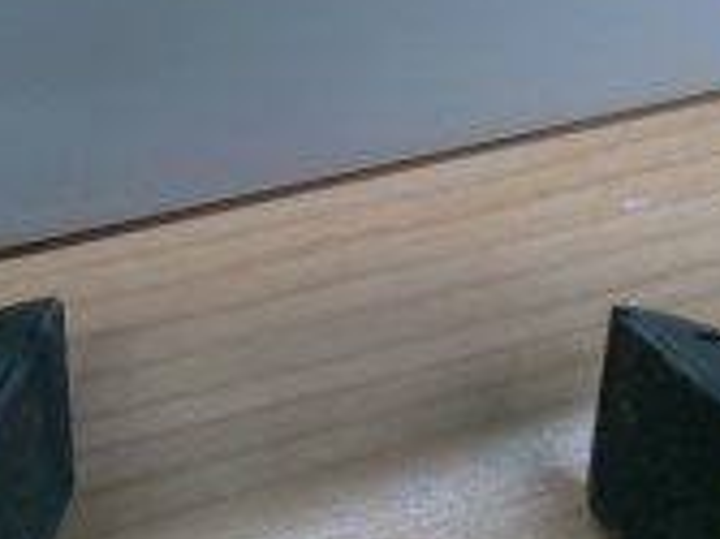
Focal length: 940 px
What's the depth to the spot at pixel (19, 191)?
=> 107 mm
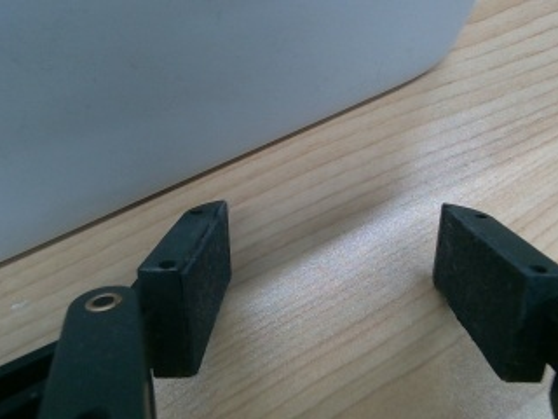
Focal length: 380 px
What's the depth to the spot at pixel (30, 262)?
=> 112 mm
